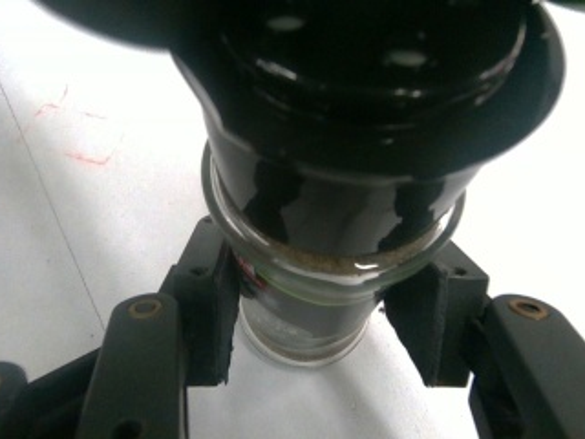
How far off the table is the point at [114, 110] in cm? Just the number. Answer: 0.0
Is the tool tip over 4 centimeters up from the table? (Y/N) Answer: N
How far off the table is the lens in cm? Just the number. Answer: 13.0
